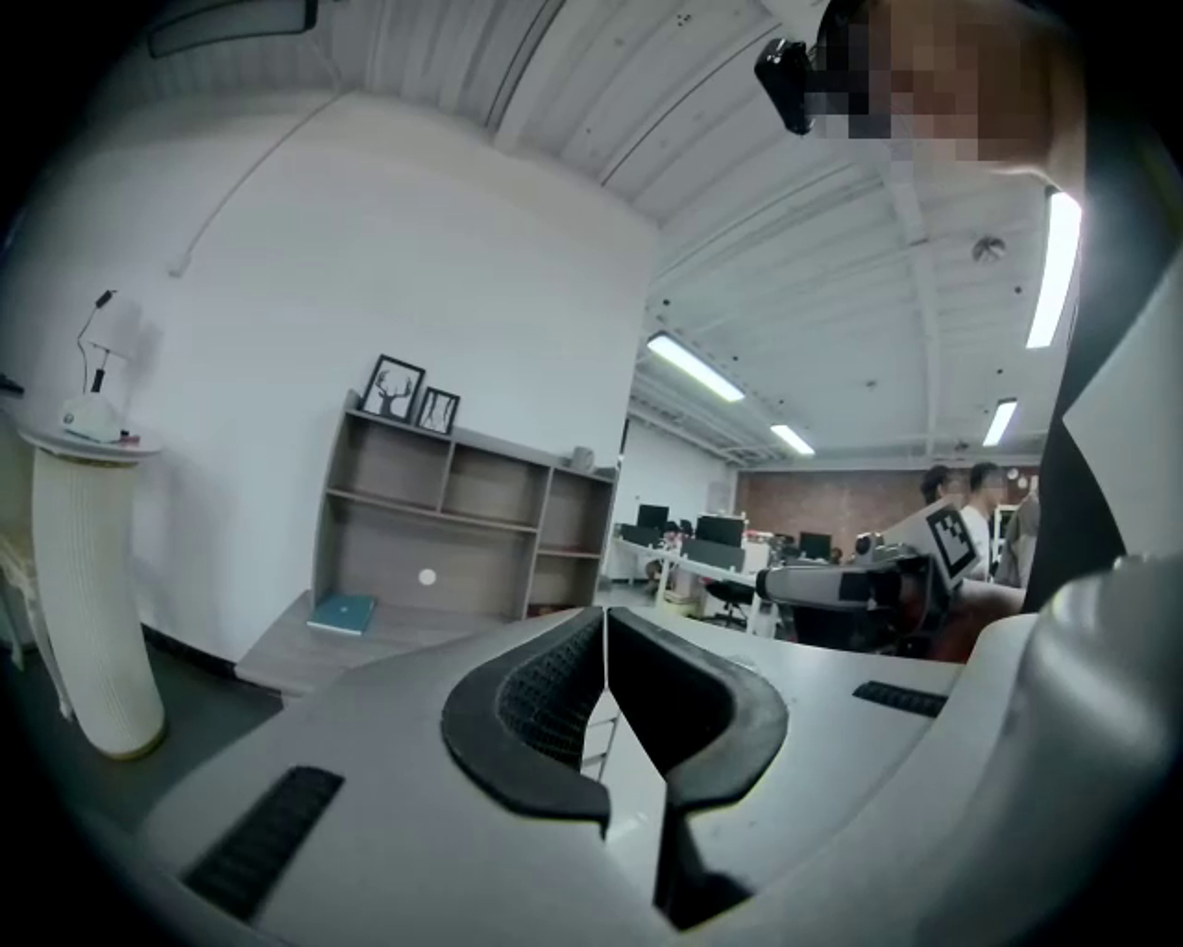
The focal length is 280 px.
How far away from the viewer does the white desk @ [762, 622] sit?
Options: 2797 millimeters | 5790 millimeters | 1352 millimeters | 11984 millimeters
2797 millimeters
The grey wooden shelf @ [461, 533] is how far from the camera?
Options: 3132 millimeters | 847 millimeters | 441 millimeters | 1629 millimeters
847 millimeters
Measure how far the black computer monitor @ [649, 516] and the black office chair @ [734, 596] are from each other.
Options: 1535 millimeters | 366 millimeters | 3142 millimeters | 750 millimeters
1535 millimeters
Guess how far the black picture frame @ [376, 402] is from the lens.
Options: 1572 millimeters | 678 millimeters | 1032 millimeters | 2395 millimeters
678 millimeters
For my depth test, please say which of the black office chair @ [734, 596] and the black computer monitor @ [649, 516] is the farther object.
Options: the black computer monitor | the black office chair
the black computer monitor
